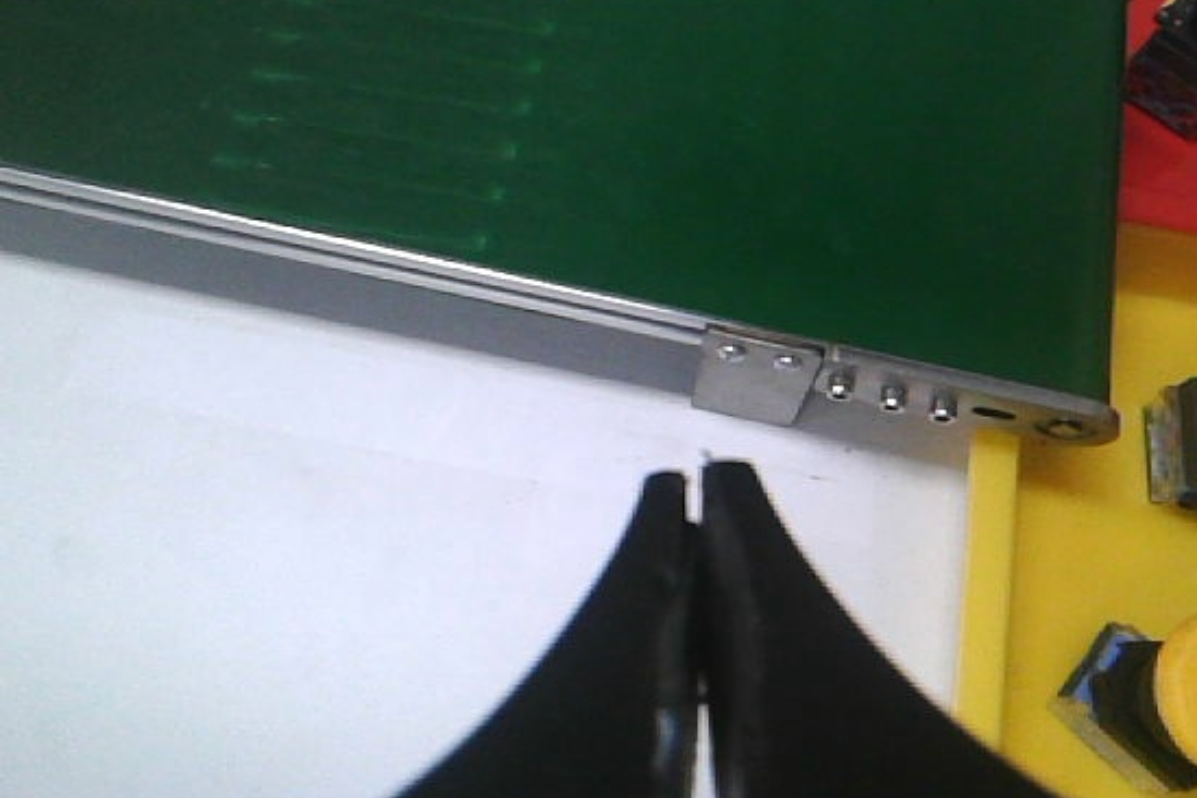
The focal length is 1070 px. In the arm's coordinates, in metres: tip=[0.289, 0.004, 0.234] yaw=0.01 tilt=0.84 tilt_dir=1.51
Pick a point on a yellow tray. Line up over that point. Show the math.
Yellow tray: at (1102, 554)
Where the gripper would land: (666, 723)
Error right in the image ≈ 0.136 m
Error up in the image ≈ 0.047 m
Image right, in the arm's axes = (cos(yaw), sin(yaw)) = (cos(0.01), sin(0.01)) = (1.000, 0.010)
Image up, in the arm's axes = (-sin(yaw), cos(yaw)) = (-0.010, 1.000)
Move = error right × image right + error up × image up = 0.136 × (1.000, 0.010) + 0.047 × (-0.010, 1.000) = (0.136, 0.048) m
New position = tip + move = (0.289, 0.004) + (0.136, 0.048) = (0.425, 0.052) m
Distance to move = √(0.136² + 0.048²) = 0.144 m
Lined up already (within 0.02 m)? 0.144 ≥ 0.02, so no
